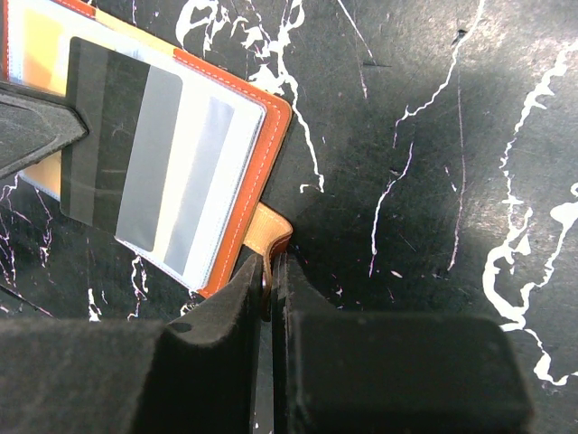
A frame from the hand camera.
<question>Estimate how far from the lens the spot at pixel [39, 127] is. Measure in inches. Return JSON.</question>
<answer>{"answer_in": 5.9}</answer>
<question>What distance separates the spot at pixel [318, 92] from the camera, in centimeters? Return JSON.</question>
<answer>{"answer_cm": 12.9}</answer>
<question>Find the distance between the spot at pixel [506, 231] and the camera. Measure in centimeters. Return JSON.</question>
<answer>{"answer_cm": 11.8}</answer>
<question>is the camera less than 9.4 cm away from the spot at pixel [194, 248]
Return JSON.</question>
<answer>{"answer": false}</answer>
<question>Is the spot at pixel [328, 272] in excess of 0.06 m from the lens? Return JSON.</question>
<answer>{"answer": true}</answer>
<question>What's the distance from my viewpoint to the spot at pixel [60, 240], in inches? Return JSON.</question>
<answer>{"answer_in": 8.7}</answer>
